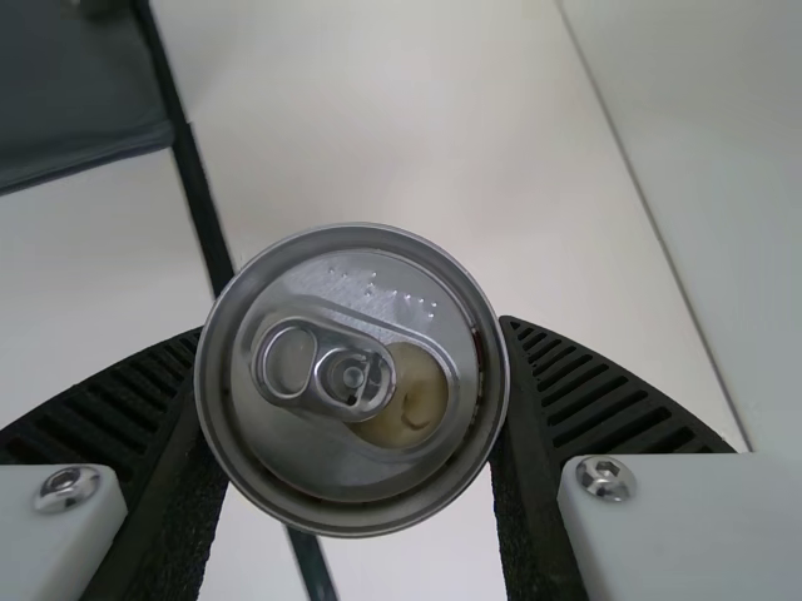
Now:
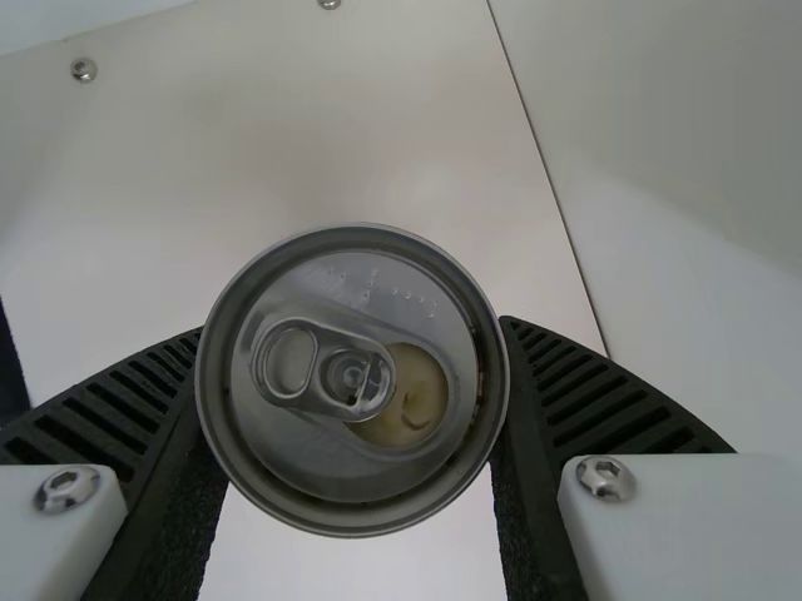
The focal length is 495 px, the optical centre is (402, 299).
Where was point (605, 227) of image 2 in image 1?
[625, 86]
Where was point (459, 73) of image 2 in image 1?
out of view
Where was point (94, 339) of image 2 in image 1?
[264, 165]
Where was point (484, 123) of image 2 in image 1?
[535, 25]
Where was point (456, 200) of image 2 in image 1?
[519, 74]
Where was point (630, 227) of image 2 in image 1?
[643, 81]
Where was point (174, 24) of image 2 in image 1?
out of view
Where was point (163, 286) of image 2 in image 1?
[314, 128]
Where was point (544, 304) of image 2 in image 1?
[585, 143]
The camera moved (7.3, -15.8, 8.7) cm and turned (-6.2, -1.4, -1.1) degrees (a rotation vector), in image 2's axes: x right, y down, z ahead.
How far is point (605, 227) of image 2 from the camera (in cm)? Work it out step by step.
In image 1: (625, 86)
Lens distortion: small
With the camera's turn undone = (625, 86) rotated by (6.2, 1.4, 1.1) degrees = (657, 21)
Shift in y = 21 − 227 = -206 px
Pixels from centre = 21 − 299 = -278 px
Depth = (focal length × move down − pixels from centre × move ahead) ÷ shift = (495 × (-15.8) − (-278) × 8.7) ÷ (-206) = (-7821 − (-2418.6)) ÷ (-206) = -5402.4 ÷ (-206) = 26.2 cm
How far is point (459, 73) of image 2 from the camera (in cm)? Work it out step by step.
In image 1: out of view, so can't triangulate
Depth by eye ≈ 27.1 cm
